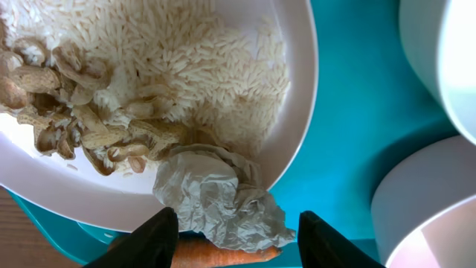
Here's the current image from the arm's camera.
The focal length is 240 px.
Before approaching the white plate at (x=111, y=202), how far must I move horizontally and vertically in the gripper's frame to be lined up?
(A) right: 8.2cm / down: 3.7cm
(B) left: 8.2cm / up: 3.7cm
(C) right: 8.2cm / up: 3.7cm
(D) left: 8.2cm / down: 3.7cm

D

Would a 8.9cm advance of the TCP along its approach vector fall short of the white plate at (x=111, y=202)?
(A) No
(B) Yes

A

